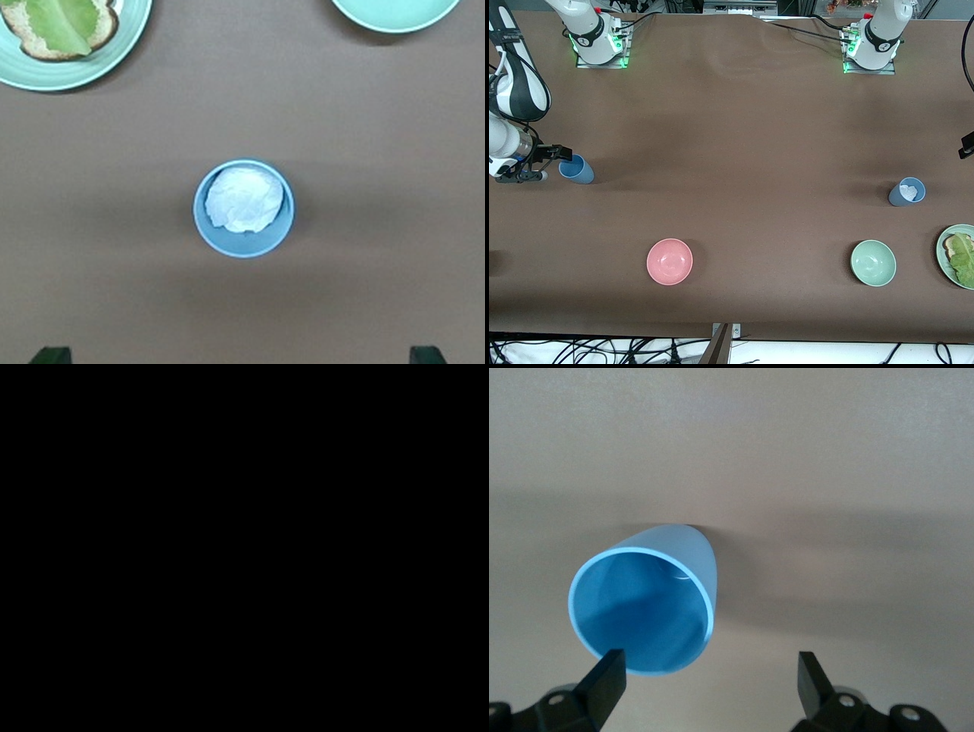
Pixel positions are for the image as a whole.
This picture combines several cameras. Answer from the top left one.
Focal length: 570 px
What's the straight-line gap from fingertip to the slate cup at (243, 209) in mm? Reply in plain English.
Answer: My estimate: 342 mm.
